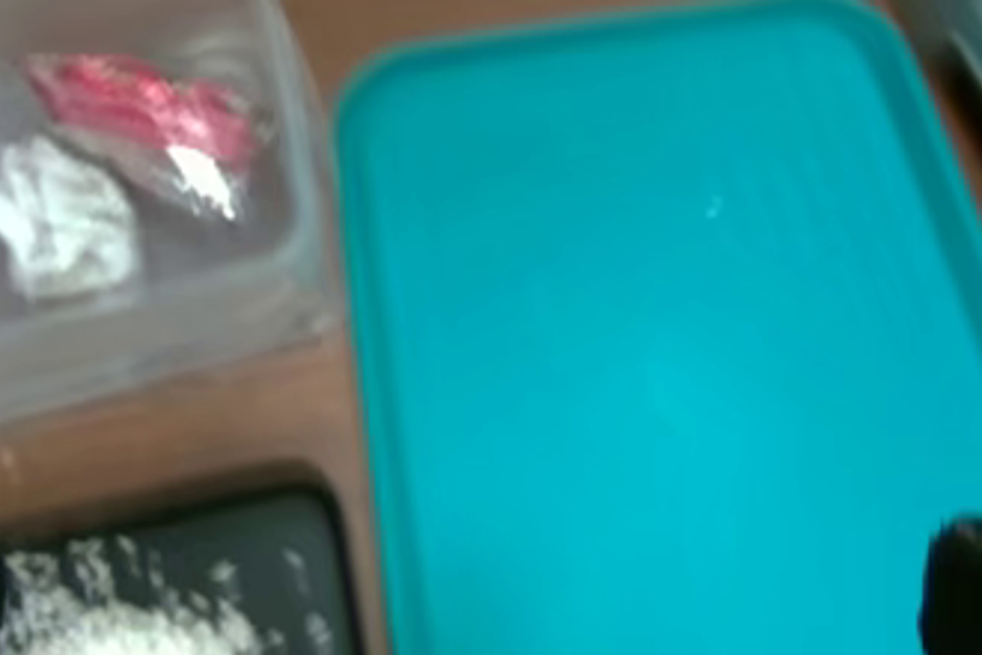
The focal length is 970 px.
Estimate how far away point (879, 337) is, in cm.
45.6
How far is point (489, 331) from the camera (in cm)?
45.9
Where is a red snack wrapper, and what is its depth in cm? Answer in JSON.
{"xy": [171, 129], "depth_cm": 46.4}
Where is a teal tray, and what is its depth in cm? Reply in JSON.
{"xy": [697, 376], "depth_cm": 44.9}
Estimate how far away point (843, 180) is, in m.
0.49
